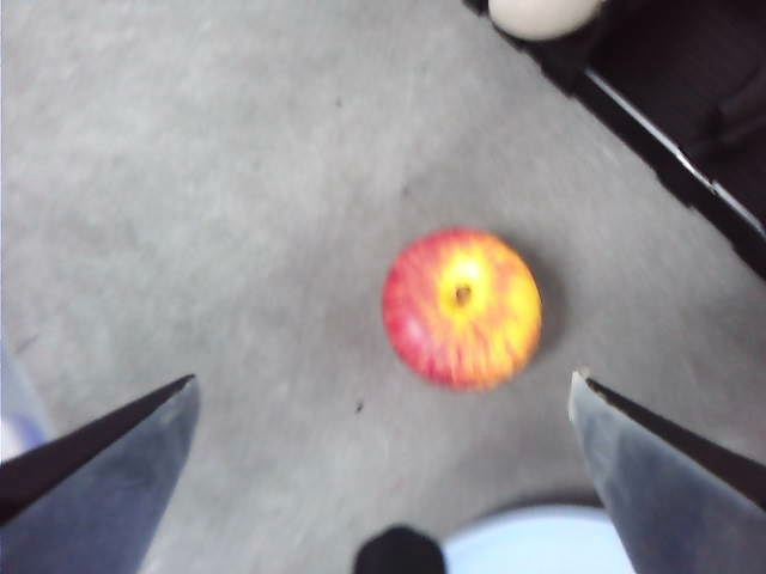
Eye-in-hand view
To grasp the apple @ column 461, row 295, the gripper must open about 7 cm.
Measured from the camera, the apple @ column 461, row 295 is 23 cm away.
